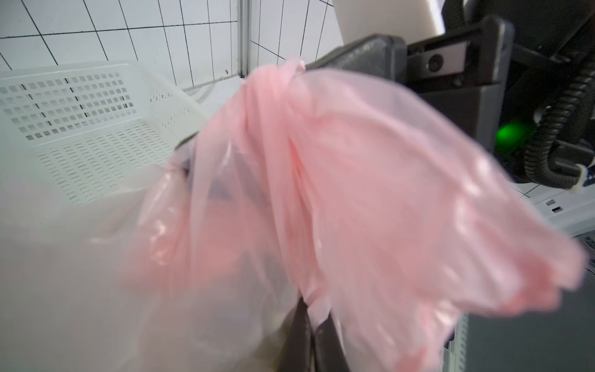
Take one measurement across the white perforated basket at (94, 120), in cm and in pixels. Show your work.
Physical size ≈ 23.3 cm
Edge pixels: (100, 63), (105, 192)
Size in pixels = √((105 − 100)² + (192 − 63)²) = 129 px
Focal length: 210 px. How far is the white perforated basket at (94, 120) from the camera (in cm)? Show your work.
Distance from the camera = focal length × physical size / size in pixels = 210 × 23.3 / 129 = 37.9 cm
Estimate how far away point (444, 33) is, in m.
0.08
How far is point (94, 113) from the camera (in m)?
0.40
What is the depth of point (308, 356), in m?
0.06
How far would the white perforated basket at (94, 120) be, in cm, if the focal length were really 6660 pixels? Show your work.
Distance from the camera = focal length × physical size / size in pixels = 6660 × 23.3 / 129 = 1202.9 cm
